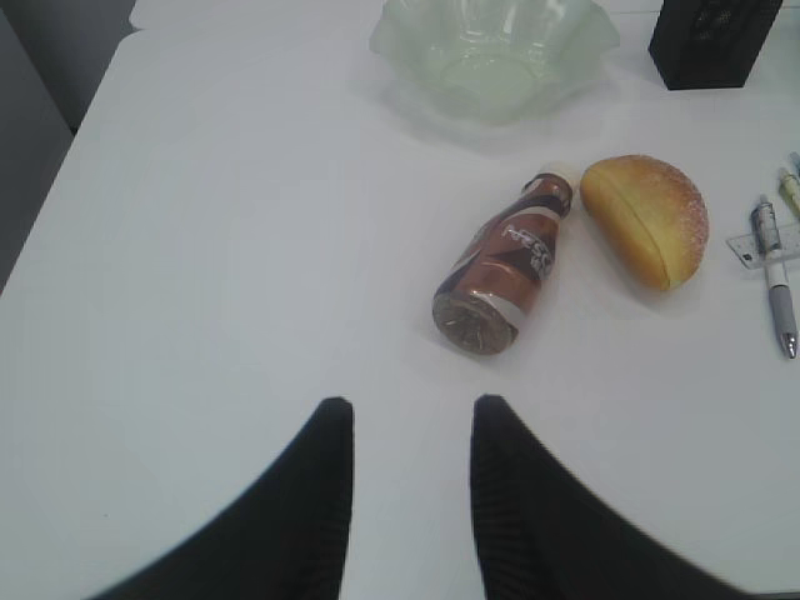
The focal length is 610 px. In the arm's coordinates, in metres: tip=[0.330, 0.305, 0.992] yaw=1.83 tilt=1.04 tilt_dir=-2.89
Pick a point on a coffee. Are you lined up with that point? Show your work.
Coffee: pixel (503, 265)
Where the gripper would land, going straight down: below the picture
Offset right in the picture ≈ 0.062 m
Offset up in the picture ≈ 0.195 m
Picture right, in the arm's axes = (cos(yaw), sin(yaw)) = (cos(1.83), sin(1.83)) = (-0.256, 0.967)
Picture up, in the arm's axes = (-sin(yaw), cos(yaw)) = (-0.967, -0.256)
Move = offset right × picture right + offset up × picture up = 0.062 × (-0.256, 0.967) + 0.195 × (-0.967, -0.256) = (-0.204, 0.010) m
Target = tip + move = (0.330, 0.305) + (-0.204, 0.010) = (0.126, 0.315) m
Length of the move = √((-0.204)² + 0.010²) = 0.204 m
Lined up (within 0.02 m)? 0.204 ≥ 0.02, so no
